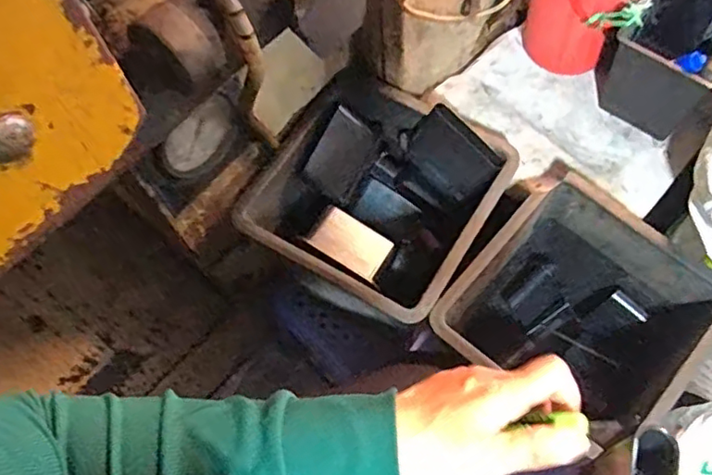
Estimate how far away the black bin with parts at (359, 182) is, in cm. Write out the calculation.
Edges: (285, 141), (468, 252)
Physical span ~ 27.5 cm
Apparent span = sqrt((468 - 285)**2 + (252 - 141)**2) = 214 px
Focal length ~ 590 px
Distance = focal length * physical span / apparent span = 590 * 27.5 / 214 = 75.8 cm
